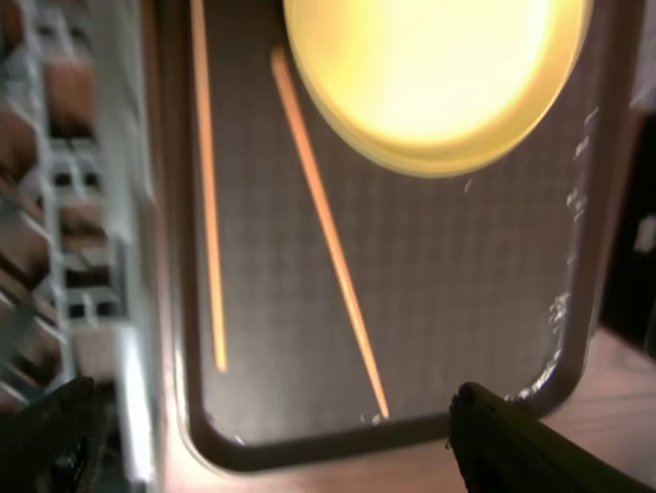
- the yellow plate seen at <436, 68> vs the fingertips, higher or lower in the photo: higher
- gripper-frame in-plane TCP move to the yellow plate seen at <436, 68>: 3.7 inches right, 1.9 inches up
